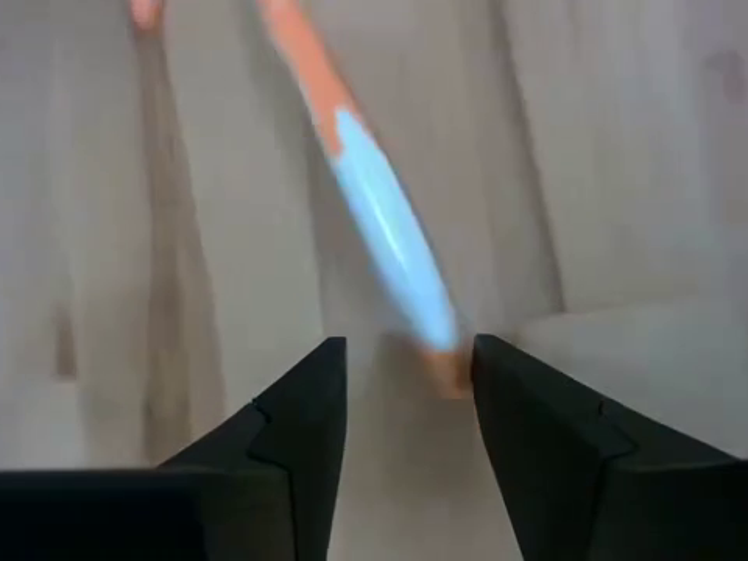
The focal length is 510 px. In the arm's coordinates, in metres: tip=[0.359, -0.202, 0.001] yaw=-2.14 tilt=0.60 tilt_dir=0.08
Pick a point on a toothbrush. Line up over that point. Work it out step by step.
Toothbrush: pixel (368, 181)
Spot straight below the gripper: (434, 359)
Error right in the image ~ -0.015 m
Error up in the image ~ 0.044 m
Image right, in the arm's axes = (cos(yaw), sin(yaw)) = (cos(-2.14), sin(-2.14)) = (-0.539, -0.842)
Image up, in the arm's axes = (-sin(yaw), cos(yaw)) = (0.842, -0.539)
Move = error right * image right + error up * image up = -0.015 * (-0.539, -0.842) + 0.044 * (0.842, -0.539) = (0.045, -0.011) m
Target = tip + move = (0.359, -0.202) + (0.045, -0.011) = (0.404, -0.213) m
Length of the move = sqrt(0.045**2 + (-0.011)**2) = 0.046 m
Already lined up (within 0.02 m)? 0.046 >= 0.02, so no
